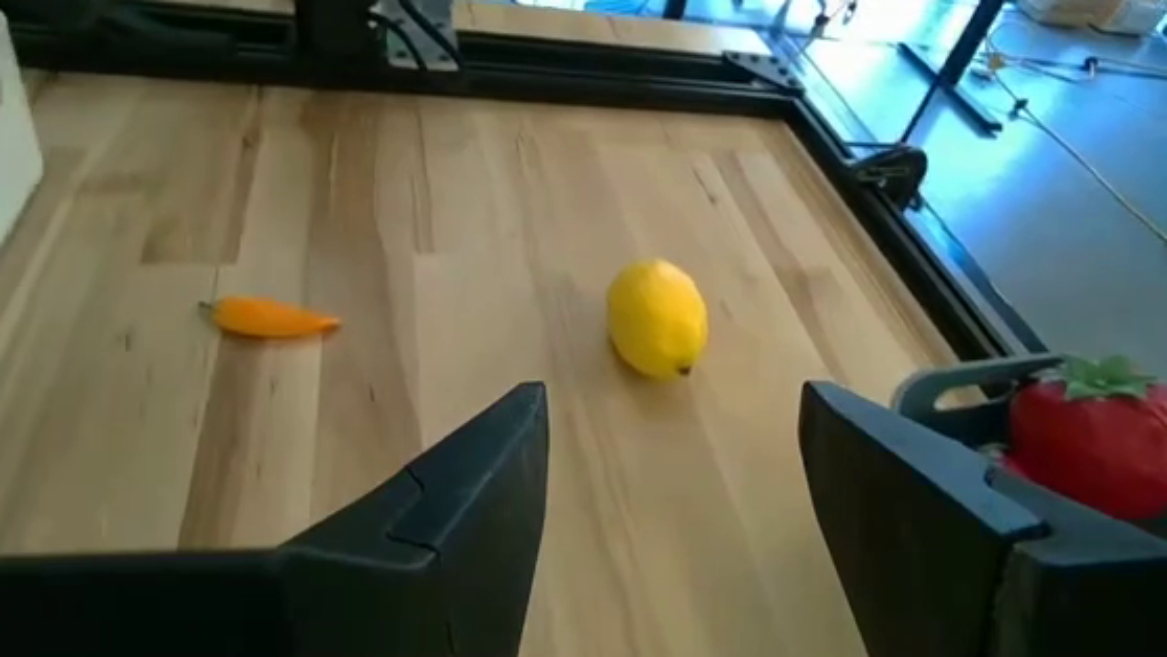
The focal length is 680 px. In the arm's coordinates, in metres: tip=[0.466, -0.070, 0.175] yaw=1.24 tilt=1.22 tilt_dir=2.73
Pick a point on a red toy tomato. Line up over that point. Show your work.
Red toy tomato: at (1105, 440)
Going straight down, the gripper lands: below the picture
Gap right in the picture ≈ 0.199 m
Gap up in the picture ≈ 0.088 m
Picture right, in the arm's axes = (cos(yaw), sin(yaw)) = (cos(1.24), sin(1.24)) = (0.325, 0.946)
Picture up, in the arm's axes = (-sin(yaw), cos(yaw)) = (-0.946, 0.325)
Move = gap right × picture right + gap up × picture up = 0.199 × (0.325, 0.946) + 0.088 × (-0.946, 0.325) = (-0.019, 0.217) m
Target = tip + move = (0.466, -0.070) + (-0.019, 0.217) = (0.447, 0.147) m
Distance to move = √((-0.019)² + 0.217²) = 0.218 m
Already lined up (within 0.02 m)? 0.218 ≥ 0.02, so no
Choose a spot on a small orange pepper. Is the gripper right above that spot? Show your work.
Small orange pepper: at (249, 316)
Going straight down, the gripper lands: below the picture
Gap right in the picture ≈ -0.152 m
Gap up in the picture ≈ 0.157 m
Picture right, in the arm's axes = (cos(yaw), sin(yaw)) = (cos(1.24), sin(1.24)) = (0.325, 0.946)
Picture up, in the arm's axes = (-sin(yaw), cos(yaw)) = (-0.946, 0.325)
Move = gap right × picture right + gap up × picture up = -0.152 × (0.325, 0.946) + 0.157 × (-0.946, 0.325) = (-0.198, -0.093) m
Target = tip + move = (0.466, -0.070) + (-0.198, -0.093) = (0.268, -0.163) m
Distance to move = √((-0.198)² + (-0.093)²) = 0.219 m
Lined up (within 0.02 m)? 0.219 ≥ 0.02, so no
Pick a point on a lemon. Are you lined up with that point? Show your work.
Lemon: at (655, 302)
Going straight down, the gripper lands: below the picture
Gap right in the picture ≈ 0.034 m
Gap up in the picture ≈ 0.178 m
Picture right, in the arm's axes = (cos(yaw), sin(yaw)) = (cos(1.24), sin(1.24)) = (0.325, 0.946)
Picture up, in the arm's axes = (-sin(yaw), cos(yaw)) = (-0.946, 0.325)
Move = gap right × picture right + gap up × picture up = 0.034 × (0.325, 0.946) + 0.178 × (-0.946, 0.325) = (-0.157, 0.090) m
Target = tip + move = (0.466, -0.070) + (-0.157, 0.090) = (0.309, 0.020) m
Distance to move = √((-0.157)² + 0.090²) = 0.181 m
Lined up (within 0.02 m)? 0.181 ≥ 0.02, so no
